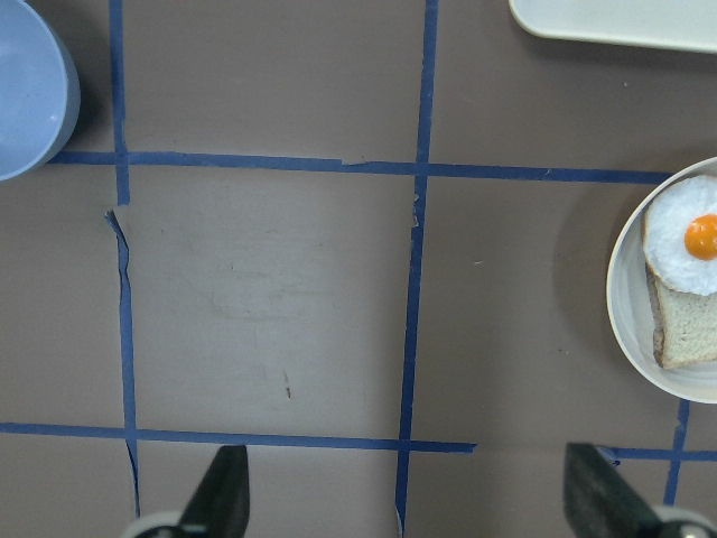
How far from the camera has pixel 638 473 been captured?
1.498 feet

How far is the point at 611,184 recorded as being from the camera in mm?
414

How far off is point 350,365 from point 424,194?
0.513 feet

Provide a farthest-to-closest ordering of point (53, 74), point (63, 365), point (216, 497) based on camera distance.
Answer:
1. point (63, 365)
2. point (53, 74)
3. point (216, 497)

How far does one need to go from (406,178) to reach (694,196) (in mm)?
217

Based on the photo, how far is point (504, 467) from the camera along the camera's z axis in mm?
457

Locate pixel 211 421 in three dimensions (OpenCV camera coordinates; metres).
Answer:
(-0.131, 0.131, 0.452)

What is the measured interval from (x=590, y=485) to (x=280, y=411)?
1.158ft

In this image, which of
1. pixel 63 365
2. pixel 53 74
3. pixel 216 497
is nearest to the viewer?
pixel 216 497

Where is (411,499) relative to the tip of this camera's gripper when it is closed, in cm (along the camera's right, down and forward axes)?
(3.2, 14.6, 30.3)

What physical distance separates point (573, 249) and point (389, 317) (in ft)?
0.524

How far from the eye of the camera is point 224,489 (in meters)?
0.122

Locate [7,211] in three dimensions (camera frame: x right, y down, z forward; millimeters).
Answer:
(-288, -49, 422)

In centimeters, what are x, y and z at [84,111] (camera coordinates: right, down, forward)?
(-21.8, -12.5, 40.7)

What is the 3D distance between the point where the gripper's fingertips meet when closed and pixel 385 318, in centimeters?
27.5

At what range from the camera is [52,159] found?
41.4 cm

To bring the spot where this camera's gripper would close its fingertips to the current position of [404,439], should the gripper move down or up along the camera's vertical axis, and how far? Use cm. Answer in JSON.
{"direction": "down", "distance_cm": 9.0}

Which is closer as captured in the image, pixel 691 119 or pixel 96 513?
pixel 691 119

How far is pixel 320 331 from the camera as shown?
0.437 metres

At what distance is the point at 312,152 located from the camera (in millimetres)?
412

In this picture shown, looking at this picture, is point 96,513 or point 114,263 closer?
point 114,263

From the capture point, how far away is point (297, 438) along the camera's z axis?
0.454 m

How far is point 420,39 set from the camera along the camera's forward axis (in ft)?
1.301

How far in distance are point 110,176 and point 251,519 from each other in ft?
1.054

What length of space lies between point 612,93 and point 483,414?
280 mm

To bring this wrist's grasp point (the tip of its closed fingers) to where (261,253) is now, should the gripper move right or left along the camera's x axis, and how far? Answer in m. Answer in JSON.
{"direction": "left", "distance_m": 0.094}

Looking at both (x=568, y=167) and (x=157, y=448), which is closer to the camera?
(x=568, y=167)
